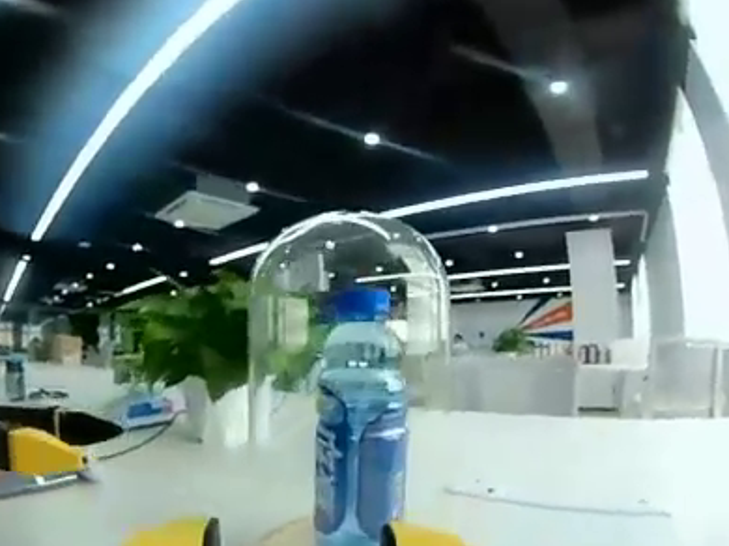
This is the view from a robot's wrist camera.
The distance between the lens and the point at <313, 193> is 4.26 m.
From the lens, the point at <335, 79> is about 2.72 m away.
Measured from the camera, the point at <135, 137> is 3.02 m away.
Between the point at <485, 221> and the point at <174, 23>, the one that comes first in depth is the point at <174, 23>.
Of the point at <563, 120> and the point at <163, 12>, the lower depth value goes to the point at <163, 12>.
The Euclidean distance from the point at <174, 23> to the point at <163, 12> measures 0.12 m.
